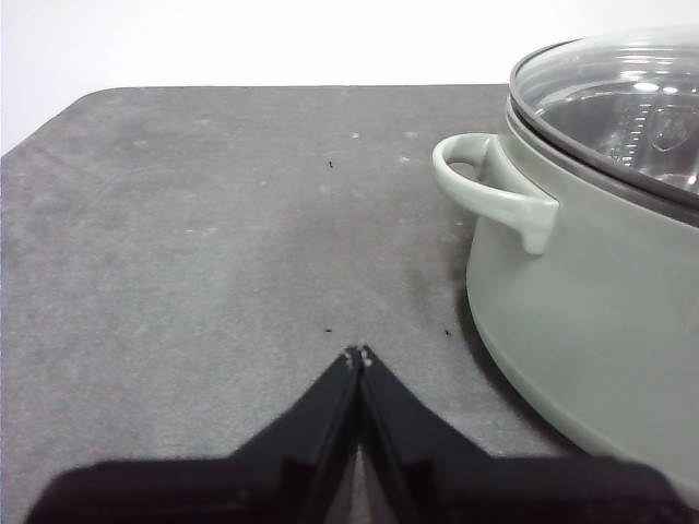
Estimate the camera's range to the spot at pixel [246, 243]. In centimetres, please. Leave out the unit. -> 38.5
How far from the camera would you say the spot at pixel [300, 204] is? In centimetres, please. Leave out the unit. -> 43.6
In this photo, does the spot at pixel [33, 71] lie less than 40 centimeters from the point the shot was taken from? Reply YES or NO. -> NO
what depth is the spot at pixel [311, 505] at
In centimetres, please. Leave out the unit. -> 7.2
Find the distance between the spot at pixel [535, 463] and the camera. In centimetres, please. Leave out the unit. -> 5.6
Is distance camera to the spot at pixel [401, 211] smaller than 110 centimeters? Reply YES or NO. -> YES
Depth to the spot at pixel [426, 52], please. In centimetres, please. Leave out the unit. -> 71.5
